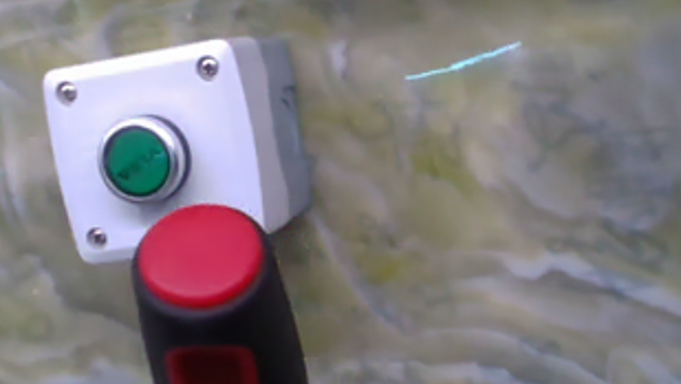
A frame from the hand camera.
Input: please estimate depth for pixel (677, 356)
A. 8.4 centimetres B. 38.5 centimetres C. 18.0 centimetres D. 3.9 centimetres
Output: B
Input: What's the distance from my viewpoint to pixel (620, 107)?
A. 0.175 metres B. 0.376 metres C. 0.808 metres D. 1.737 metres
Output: B
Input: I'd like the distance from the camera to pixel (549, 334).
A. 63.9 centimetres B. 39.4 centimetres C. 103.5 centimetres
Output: B
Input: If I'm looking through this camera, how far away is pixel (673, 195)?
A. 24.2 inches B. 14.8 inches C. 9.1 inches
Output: B
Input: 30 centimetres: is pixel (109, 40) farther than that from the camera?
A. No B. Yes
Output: B
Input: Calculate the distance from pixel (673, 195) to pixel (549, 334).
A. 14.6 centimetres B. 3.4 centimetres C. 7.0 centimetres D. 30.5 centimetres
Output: C
